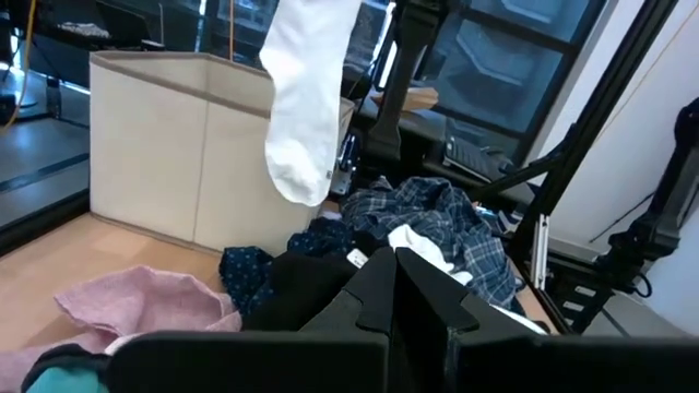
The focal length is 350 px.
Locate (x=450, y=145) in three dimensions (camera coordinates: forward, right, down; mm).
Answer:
(1186, 328, -184)

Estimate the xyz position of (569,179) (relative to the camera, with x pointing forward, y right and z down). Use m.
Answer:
(0.719, 0.444, -0.043)

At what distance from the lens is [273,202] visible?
1.448 feet

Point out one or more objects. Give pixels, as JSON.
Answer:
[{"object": "white sock", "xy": [304, 104]}]

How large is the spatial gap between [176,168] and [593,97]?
2.372 feet

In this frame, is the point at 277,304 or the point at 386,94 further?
the point at 386,94

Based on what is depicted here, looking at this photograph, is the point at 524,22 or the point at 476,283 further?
the point at 524,22

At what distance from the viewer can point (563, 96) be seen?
320.1 centimetres

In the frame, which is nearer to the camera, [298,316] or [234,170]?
[298,316]

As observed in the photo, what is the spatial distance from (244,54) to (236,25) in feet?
0.78

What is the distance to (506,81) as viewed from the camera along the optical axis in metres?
3.26

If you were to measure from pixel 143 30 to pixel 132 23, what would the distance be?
7.9 cm

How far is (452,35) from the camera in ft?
10.30

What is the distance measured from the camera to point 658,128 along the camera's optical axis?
2620 mm

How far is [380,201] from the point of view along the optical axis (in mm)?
617

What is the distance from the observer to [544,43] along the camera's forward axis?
10.152 feet

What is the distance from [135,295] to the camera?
35.1cm

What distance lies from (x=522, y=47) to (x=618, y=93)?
2.94 m
